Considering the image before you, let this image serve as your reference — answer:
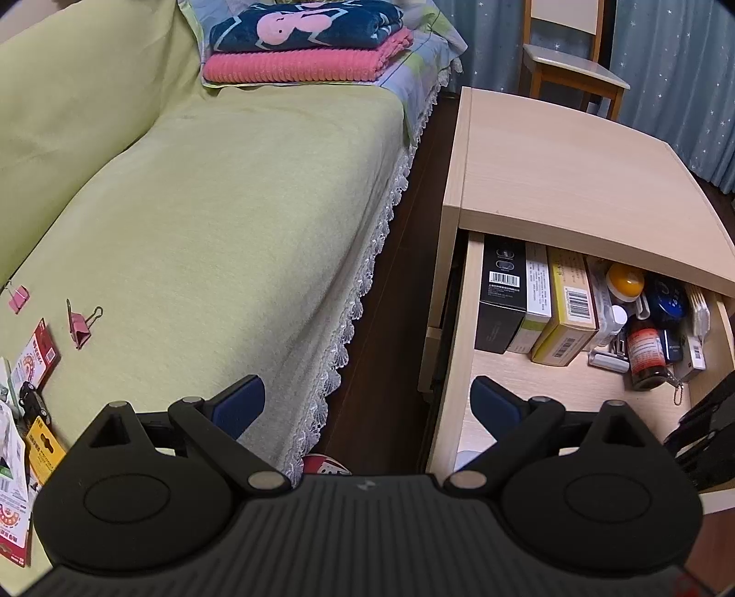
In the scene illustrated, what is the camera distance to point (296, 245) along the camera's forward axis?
36.5 centimetres

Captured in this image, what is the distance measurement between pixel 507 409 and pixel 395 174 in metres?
0.710

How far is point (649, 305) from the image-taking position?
0.924 ft

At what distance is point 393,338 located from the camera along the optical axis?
27.93 inches

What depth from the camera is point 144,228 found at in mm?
361

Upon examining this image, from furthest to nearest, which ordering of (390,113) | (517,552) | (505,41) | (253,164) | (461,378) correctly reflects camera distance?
1. (505,41)
2. (390,113)
3. (253,164)
4. (461,378)
5. (517,552)

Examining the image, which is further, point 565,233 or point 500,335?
point 500,335

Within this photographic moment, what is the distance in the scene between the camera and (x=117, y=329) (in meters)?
0.275

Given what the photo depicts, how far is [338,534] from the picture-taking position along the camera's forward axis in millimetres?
48

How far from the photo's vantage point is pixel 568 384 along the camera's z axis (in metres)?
0.294

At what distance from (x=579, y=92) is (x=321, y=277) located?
151.6cm

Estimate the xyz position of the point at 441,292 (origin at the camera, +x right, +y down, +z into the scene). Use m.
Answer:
(0.068, -0.013, 0.347)

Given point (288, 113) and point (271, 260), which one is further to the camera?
point (288, 113)

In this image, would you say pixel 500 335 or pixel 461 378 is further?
pixel 500 335

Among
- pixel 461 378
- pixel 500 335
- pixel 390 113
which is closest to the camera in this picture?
pixel 461 378

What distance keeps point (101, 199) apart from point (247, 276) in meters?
0.373

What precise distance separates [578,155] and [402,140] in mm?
466

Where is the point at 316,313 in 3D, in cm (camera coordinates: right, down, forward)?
(-7.4, 1.1, 43.9)

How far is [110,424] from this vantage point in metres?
0.074

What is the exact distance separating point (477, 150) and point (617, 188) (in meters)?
0.159

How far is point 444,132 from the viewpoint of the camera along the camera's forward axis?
1212 mm

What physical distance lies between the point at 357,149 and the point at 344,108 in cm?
14.1

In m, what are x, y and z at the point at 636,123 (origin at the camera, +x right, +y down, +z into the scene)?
(1.216, -0.841, 1.097)
